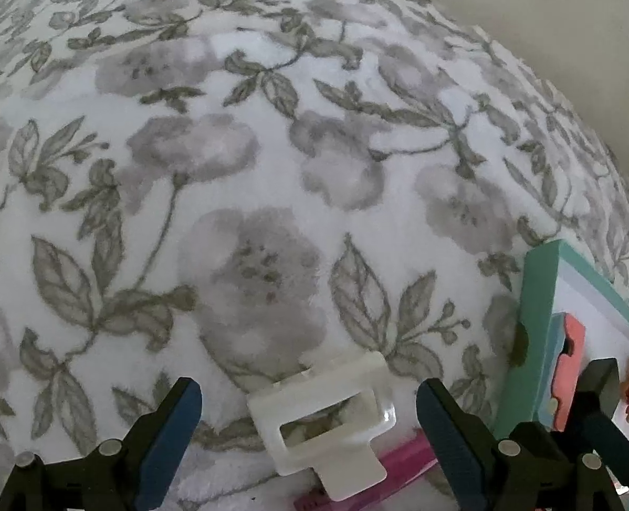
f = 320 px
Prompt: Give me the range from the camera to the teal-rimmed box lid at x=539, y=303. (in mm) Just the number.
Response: 149

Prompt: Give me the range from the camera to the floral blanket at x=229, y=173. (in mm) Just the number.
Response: 149

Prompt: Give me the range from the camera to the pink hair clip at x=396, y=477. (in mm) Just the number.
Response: 117

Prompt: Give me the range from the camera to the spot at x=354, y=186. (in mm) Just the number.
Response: 162

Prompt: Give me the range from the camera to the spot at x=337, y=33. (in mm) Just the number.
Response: 201

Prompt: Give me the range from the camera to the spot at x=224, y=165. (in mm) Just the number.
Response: 150

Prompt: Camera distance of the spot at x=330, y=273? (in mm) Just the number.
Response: 146

